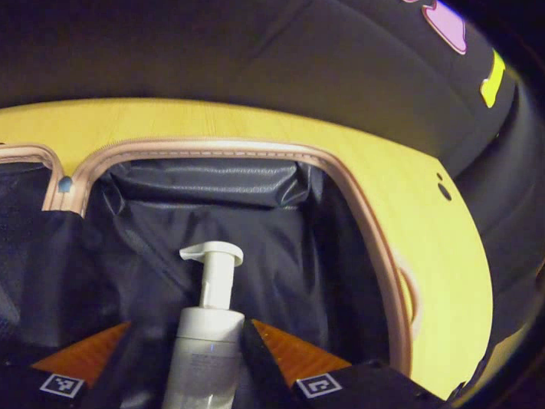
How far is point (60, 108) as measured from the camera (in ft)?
0.739

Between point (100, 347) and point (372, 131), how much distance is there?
53.2 cm

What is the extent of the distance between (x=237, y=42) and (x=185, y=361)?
322 millimetres

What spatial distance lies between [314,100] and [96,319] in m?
0.396

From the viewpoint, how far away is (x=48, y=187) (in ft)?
0.378

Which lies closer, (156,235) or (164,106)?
(156,235)

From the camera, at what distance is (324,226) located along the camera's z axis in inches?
9.09

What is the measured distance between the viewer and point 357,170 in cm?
36.7

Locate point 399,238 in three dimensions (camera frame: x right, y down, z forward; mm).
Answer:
(195, 51, 330)

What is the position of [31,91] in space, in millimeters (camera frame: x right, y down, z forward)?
(-300, -190, 176)

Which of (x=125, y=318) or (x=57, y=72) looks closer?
(x=125, y=318)

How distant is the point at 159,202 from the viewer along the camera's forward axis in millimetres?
200

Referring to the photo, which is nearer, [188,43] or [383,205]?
[188,43]

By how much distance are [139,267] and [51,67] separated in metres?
0.286

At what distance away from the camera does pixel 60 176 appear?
12.5cm

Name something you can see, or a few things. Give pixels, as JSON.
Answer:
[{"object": "open suitcase", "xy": [238, 242]}]

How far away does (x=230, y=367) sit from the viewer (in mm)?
118

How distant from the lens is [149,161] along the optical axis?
17.4 cm
